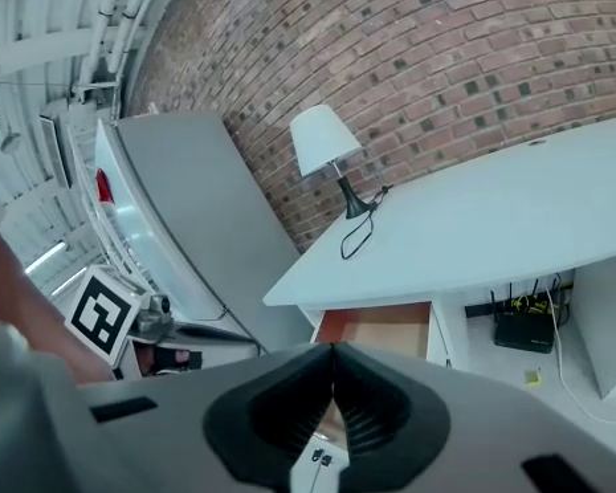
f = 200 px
i need the depth for the spot at x=300, y=424
Answer in cm. Leave out the unit. 7.4
For this image, determine the depth of the drawer near x=374, y=333. Answer in cm. Leave out the unit. 48.4
How much distance separates the camera from the spot at x=392, y=64? Answer in cm. Leave out the unit. 50.9
Say which is more distant from the camera: the spot at x=302, y=251 or the spot at x=473, y=207. spot at x=302, y=251
Please determine how far apart the drawer near x=374, y=333 and the spot at x=514, y=349 are. Answer in cm. Leave out the unit. 67.5
